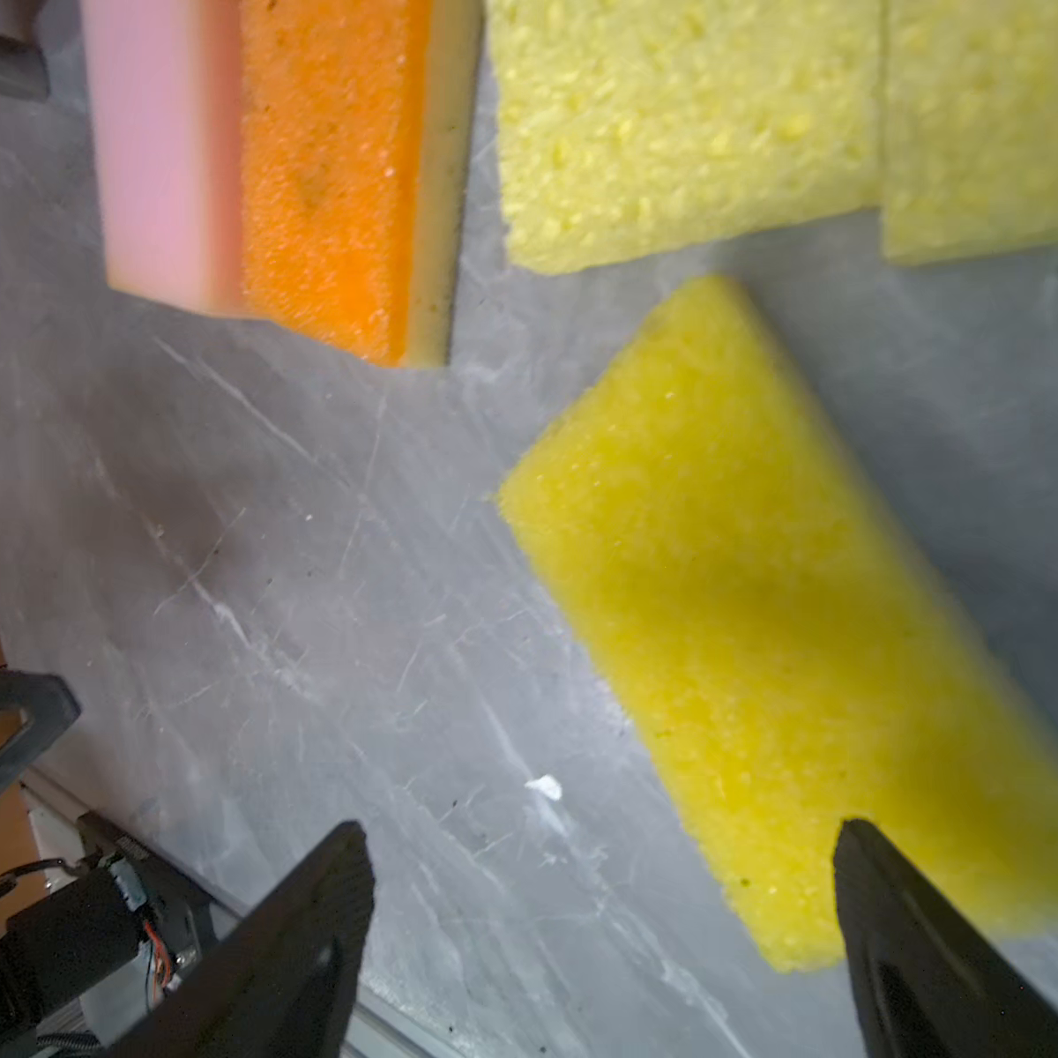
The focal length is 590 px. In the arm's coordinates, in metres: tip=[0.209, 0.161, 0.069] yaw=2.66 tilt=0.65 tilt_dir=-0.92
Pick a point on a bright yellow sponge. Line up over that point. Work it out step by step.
Bright yellow sponge: at (818, 699)
Going straight down, the gripper lands at: (689, 745)
Gap right in the picture ≈ 0.024 m
Gap up in the picture ≈ 0.016 m
Picture right, in the arm's axes = (cos(yaw), sin(yaw)) = (cos(2.66), sin(2.66)) = (-0.886, 0.463)
Picture up, in the arm's axes = (-sin(yaw), cos(yaw)) = (-0.463, -0.886)
Move = gap right · picture right + gap up · picture up = 0.024 · (-0.886, 0.463) + 0.016 · (-0.463, -0.886) = (-0.029, -0.003) m
New position = tip + move = (0.209, 0.161) + (-0.029, -0.003) = (0.180, 0.158) m
Distance to move = √((-0.029)² + (-0.003)²) = 0.029 m
Lined up before the move (within 0.02 m)? 0.029 ≥ 0.02, so no
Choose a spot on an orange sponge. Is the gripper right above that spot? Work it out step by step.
Orange sponge: at (360, 71)
Going straight down, the gripper lands at: (689, 745)
Gap right in the picture ≈ -0.089 m
Gap up in the picture ≈ 0.135 m
Picture right, in the arm's axes = (cos(yaw), sin(yaw)) = (cos(2.66), sin(2.66)) = (-0.886, 0.463)
Picture up, in the arm's axes = (-sin(yaw), cos(yaw)) = (-0.463, -0.886)
Move = gap right · picture right + gap up · picture up = -0.089 · (-0.886, 0.463) + 0.135 · (-0.463, -0.886) = (0.016, -0.161) m
New position = tip + move = (0.209, 0.161) + (0.016, -0.161) = (0.225, 0.000) m
Distance to move = √(0.016² + (-0.161)²) = 0.162 m
Lined up (within 0.02 m)? 0.162 ≥ 0.02, so no
